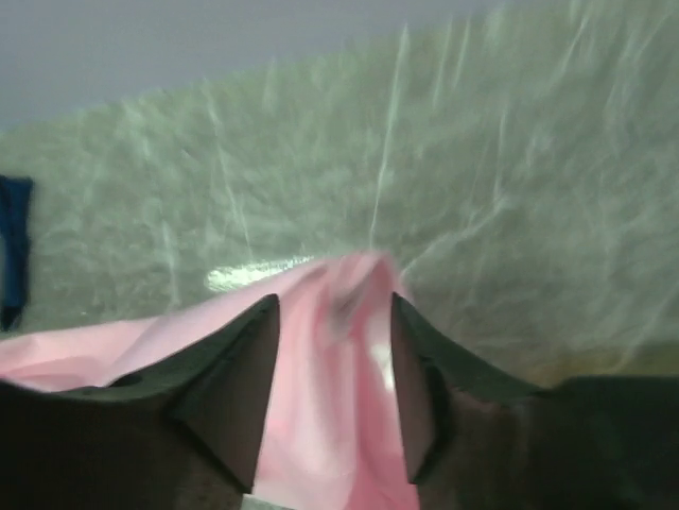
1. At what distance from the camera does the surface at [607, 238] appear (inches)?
14.6 inches.
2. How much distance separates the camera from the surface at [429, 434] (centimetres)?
7.8 centimetres.
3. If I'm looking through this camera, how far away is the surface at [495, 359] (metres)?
0.397 metres.
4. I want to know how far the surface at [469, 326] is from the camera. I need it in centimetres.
40.4 centimetres.
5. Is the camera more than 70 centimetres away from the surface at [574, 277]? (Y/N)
N.
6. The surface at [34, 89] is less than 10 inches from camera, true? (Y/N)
N.
